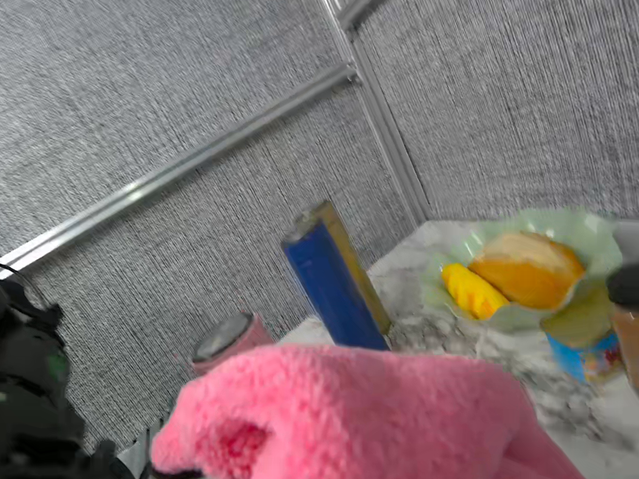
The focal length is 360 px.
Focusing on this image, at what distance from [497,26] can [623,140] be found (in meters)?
0.24

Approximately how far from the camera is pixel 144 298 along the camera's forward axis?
26.50 inches

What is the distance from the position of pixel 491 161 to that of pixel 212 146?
54.4cm

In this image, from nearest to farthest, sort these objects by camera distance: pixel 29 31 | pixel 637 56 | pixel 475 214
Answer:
pixel 637 56 < pixel 29 31 < pixel 475 214

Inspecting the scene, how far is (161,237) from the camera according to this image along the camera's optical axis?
2.236ft

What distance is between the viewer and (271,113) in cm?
74.4

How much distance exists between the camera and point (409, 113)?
84.1 cm

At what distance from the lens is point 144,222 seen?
26.34 inches

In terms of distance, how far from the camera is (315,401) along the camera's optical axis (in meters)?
0.06

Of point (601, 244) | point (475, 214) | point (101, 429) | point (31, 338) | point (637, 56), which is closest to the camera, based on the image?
point (31, 338)

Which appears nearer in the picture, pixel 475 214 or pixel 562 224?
pixel 562 224

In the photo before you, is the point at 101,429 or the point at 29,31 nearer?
the point at 29,31

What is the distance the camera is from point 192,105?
0.69 meters

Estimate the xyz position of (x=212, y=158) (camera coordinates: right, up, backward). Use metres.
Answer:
(-0.214, 0.149, -0.708)

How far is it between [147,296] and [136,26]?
18.21 inches

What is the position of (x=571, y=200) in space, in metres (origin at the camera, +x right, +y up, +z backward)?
(0.419, 0.060, -0.624)

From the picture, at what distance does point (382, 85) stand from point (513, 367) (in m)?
0.66

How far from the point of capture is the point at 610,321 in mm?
304

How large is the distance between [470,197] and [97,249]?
0.77m

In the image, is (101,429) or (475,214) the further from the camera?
(475,214)

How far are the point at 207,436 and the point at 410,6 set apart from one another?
31.17 inches

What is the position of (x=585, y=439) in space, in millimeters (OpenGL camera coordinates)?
(229, -161, -314)

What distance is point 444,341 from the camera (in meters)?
0.51
